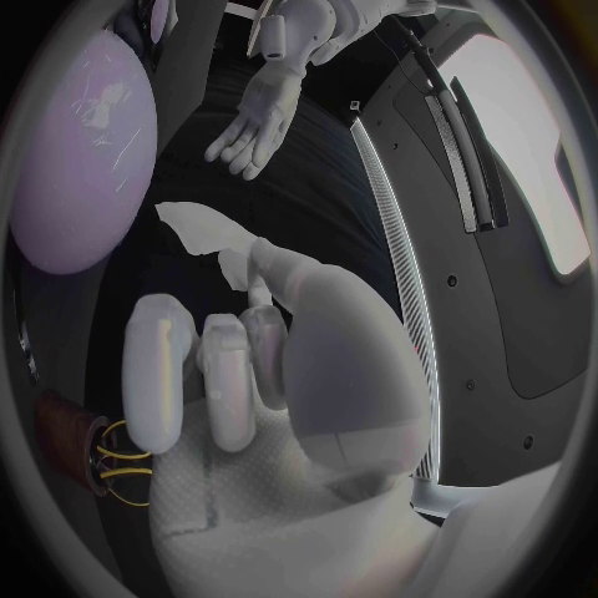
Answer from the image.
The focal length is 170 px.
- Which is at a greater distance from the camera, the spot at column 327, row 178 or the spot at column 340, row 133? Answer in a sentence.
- The spot at column 340, row 133 is further.
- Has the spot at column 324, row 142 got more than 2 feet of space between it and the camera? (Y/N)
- Y
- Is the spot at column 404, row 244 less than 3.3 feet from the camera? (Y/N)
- N
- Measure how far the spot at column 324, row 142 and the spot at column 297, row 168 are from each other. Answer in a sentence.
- That's roughly 2.4 feet.
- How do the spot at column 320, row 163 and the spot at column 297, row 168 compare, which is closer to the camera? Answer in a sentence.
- The spot at column 297, row 168 is the nearer one.
